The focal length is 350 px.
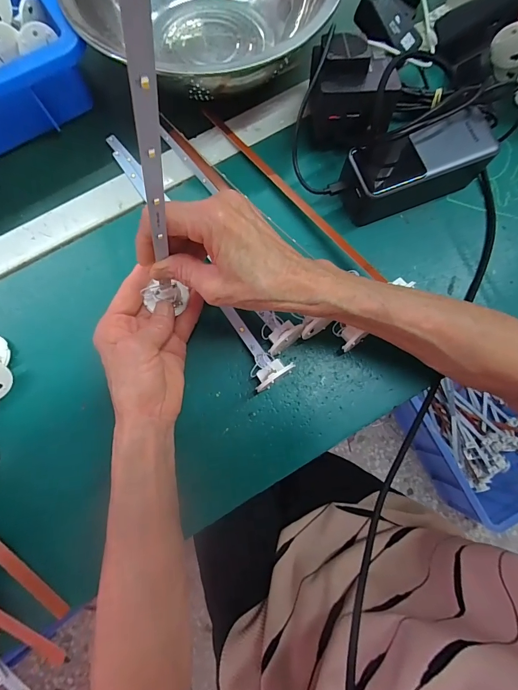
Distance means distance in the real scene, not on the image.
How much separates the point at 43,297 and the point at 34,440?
0.137m

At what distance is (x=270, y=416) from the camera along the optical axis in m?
0.314

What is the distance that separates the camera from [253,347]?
0.308 m

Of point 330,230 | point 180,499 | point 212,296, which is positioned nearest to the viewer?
point 212,296

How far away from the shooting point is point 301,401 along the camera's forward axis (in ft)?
1.039

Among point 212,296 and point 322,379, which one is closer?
point 212,296

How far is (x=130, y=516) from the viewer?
10.00 inches

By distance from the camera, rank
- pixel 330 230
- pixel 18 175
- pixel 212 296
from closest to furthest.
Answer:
pixel 212 296, pixel 330 230, pixel 18 175

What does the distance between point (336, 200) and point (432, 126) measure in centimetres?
9.9

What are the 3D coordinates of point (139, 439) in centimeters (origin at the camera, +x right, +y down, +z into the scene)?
(-8.8, 7.0, 25.8)

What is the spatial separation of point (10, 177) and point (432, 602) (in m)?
0.571

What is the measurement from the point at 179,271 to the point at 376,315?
0.141 meters

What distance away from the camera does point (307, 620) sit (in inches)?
13.46

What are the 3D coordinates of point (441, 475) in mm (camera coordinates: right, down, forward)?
(482, 345, 923)

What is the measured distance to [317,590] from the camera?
1.158 feet

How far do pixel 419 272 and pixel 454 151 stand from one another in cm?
10.5

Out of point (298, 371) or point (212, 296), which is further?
point (298, 371)

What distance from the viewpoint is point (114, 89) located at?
381 mm

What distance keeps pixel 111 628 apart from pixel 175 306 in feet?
0.780

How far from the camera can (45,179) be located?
14.25 inches

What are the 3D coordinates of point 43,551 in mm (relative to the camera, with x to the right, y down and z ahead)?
(-191, 183, 308)

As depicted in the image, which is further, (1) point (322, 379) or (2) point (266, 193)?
(2) point (266, 193)

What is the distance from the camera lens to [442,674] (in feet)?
0.700
